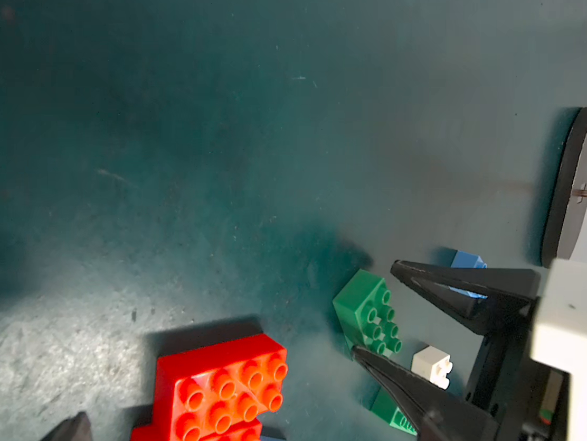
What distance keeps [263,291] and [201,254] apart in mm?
44

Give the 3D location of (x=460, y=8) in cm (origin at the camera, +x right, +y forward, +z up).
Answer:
(11.2, 26.6, 13.5)

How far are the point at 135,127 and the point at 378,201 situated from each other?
0.163 meters

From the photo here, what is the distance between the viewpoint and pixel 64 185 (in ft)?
0.368

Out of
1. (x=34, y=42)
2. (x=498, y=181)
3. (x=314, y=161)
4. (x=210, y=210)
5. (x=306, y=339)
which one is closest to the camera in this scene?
(x=34, y=42)

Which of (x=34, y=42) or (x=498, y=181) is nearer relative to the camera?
(x=34, y=42)

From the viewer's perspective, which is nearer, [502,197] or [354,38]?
[354,38]

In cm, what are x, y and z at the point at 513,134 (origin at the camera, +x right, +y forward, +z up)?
(21.7, 38.6, 7.9)

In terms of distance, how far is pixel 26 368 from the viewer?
112 mm

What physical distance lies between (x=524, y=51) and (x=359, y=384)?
12.61 inches

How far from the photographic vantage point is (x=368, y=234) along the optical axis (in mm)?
241

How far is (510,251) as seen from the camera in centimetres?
45.6

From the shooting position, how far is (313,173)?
0.194m

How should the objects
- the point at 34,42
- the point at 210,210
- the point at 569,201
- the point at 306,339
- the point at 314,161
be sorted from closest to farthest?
the point at 34,42 < the point at 210,210 < the point at 314,161 < the point at 306,339 < the point at 569,201

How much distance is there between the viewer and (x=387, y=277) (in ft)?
0.883

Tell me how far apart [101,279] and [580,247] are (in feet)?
2.655

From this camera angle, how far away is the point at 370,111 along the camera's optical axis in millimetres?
218

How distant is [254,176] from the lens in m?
0.167

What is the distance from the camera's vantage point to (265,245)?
0.180 meters

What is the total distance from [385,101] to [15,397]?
0.748ft

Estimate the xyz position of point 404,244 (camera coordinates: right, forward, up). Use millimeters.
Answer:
(81, 275, -17)

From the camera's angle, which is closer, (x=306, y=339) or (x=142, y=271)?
(x=142, y=271)

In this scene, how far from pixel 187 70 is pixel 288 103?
53 millimetres
